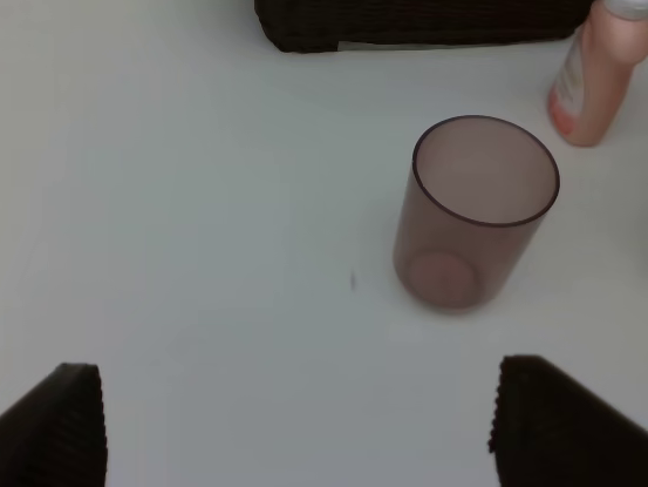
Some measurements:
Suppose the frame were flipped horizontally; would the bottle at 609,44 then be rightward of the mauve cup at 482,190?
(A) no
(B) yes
A
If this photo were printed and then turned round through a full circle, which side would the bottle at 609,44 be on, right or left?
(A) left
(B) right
B
